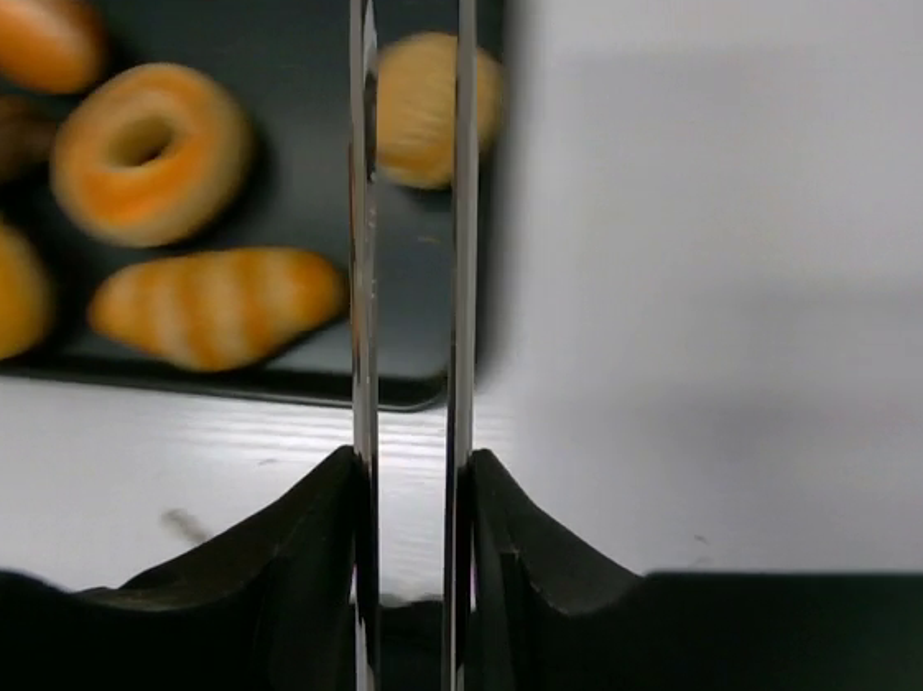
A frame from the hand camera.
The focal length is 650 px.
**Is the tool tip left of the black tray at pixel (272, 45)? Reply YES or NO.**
NO.

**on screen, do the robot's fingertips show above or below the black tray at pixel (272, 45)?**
Below.

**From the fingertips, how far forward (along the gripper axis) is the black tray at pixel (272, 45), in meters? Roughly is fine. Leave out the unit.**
0.27

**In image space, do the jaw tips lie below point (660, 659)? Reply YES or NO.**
NO.

